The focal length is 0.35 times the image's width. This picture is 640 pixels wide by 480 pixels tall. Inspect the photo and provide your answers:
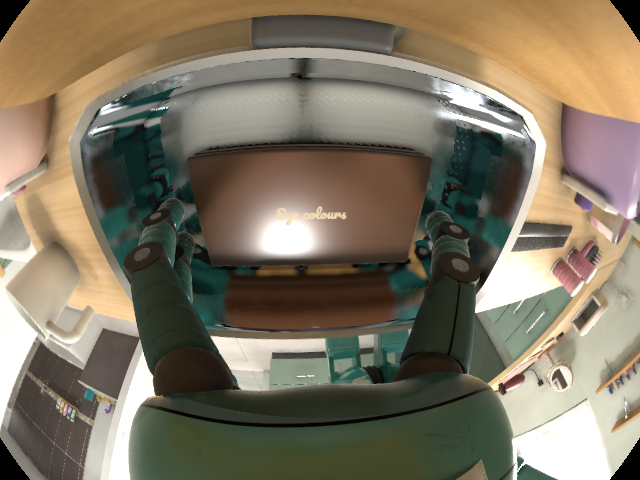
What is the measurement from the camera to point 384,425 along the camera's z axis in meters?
0.024

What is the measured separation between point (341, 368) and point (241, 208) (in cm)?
193.7

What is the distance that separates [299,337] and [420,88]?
14.4cm

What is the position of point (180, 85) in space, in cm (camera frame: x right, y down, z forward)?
(-5.9, -6.5, 6.7)

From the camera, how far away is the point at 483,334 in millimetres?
1393

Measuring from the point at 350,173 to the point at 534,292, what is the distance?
426 millimetres

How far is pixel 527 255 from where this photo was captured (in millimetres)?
211

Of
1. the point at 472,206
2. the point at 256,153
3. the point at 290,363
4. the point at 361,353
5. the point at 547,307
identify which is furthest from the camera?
the point at 361,353

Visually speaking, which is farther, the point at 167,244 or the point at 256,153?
the point at 256,153

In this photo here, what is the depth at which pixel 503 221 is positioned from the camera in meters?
0.094

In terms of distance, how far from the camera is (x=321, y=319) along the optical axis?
0.404 ft

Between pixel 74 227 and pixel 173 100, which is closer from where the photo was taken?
pixel 173 100

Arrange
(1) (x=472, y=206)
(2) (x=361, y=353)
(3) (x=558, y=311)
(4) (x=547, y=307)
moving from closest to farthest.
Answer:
1. (1) (x=472, y=206)
2. (3) (x=558, y=311)
3. (4) (x=547, y=307)
4. (2) (x=361, y=353)

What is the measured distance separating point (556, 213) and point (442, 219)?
243 mm

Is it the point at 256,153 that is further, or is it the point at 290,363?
the point at 290,363

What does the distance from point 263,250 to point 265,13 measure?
0.114m

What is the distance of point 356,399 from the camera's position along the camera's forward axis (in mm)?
31

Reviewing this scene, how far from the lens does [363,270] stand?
0.159 metres

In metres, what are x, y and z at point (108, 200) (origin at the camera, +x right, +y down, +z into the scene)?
(-0.102, -0.019, 0.074)

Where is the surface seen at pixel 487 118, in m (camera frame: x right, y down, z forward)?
(0.089, -0.064, 0.085)

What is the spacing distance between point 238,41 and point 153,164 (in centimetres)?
8.9

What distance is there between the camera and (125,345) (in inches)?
64.03

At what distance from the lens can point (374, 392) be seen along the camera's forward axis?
0.108ft
